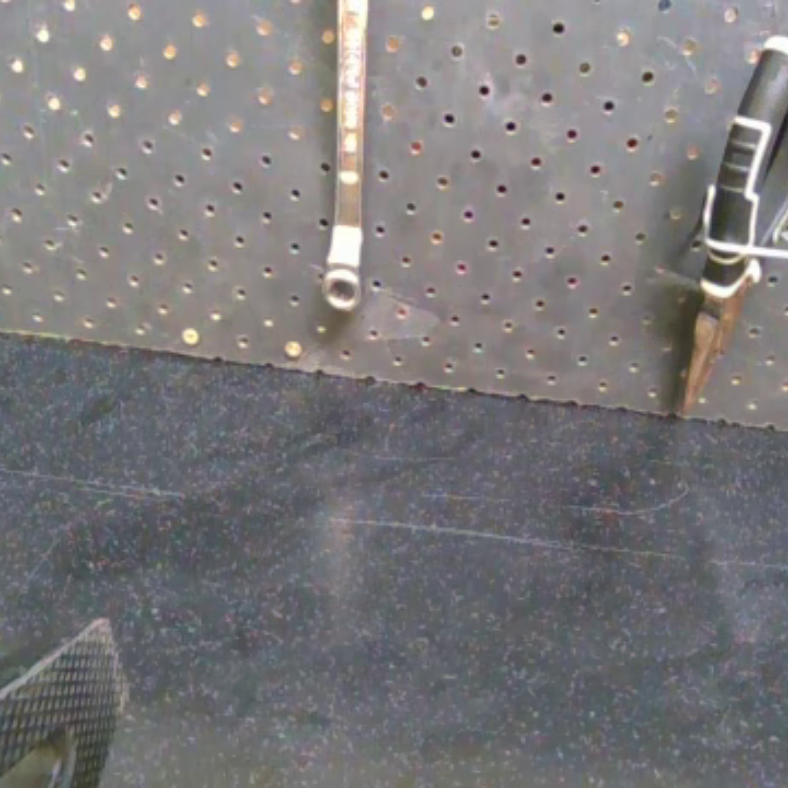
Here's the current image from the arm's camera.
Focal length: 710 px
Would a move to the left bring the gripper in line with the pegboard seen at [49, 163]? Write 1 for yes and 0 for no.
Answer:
1
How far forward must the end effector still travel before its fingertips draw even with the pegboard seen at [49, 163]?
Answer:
0.244m
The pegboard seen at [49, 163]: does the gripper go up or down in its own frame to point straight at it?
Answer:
up
